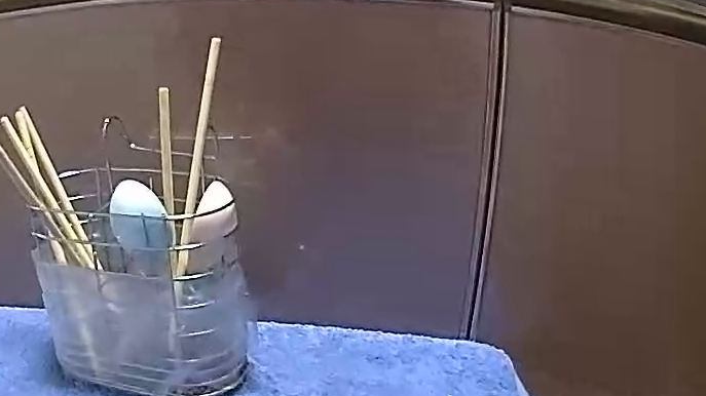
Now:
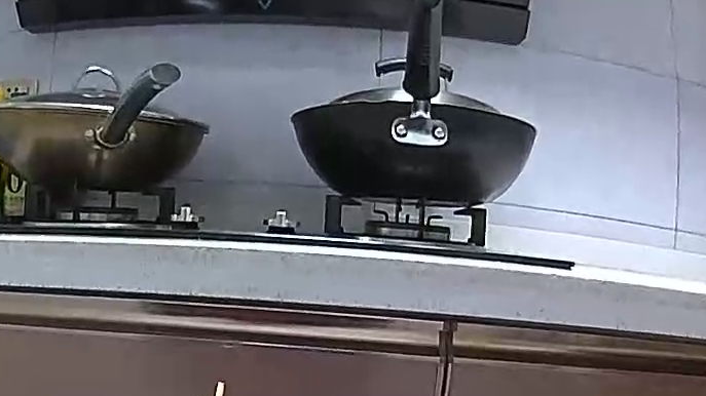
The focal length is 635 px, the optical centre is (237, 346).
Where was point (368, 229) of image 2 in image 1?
out of view
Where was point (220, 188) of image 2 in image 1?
out of view
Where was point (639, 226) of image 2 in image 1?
out of view
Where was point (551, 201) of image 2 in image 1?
out of view
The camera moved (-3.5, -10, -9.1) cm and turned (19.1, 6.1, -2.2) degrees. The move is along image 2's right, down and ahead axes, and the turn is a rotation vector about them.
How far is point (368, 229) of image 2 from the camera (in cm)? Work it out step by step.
Match in image 1: out of view, so can't triangulate
Estimated depth ~ 80.5 cm
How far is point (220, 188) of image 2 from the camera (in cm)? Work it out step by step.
Match in image 1: out of view, so can't triangulate
Estimated depth ~ 107.2 cm
